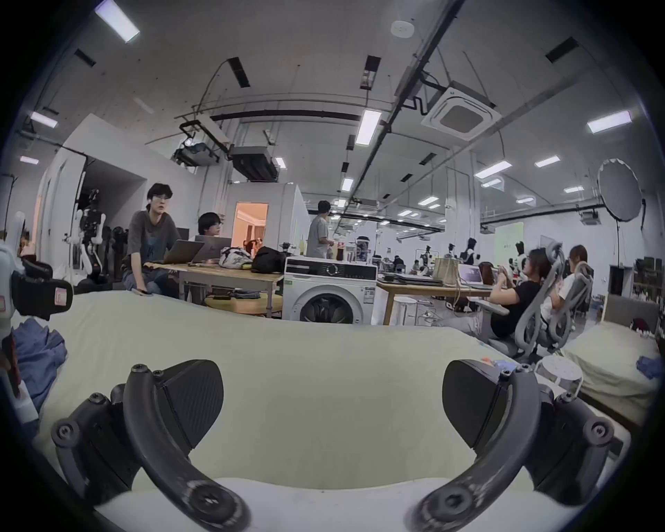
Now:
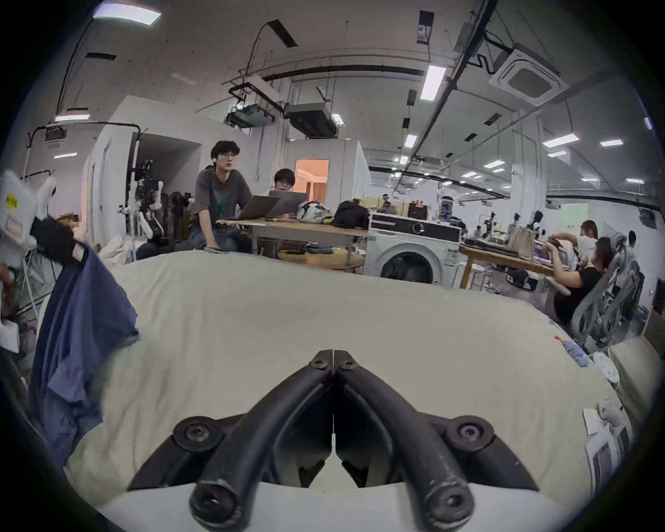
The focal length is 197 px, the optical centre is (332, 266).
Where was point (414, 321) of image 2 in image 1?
[305, 363]
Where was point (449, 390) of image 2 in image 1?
[319, 433]
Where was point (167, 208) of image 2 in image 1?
[108, 243]
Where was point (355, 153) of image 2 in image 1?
[293, 197]
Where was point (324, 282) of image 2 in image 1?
[230, 327]
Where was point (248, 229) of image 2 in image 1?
[175, 273]
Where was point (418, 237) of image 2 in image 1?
[334, 278]
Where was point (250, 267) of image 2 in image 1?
[171, 312]
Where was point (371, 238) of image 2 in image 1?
[287, 282]
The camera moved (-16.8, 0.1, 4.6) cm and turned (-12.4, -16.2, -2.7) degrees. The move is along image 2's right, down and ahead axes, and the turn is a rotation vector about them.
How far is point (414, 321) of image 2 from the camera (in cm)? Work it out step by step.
In image 1: (305, 363)
Lens distortion: too large to triangulate
Depth by eye ≈ 53.0 cm
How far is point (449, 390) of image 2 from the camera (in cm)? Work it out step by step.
In image 1: (319, 433)
Lens distortion: too large to triangulate
Depth by eye ≈ 27.6 cm
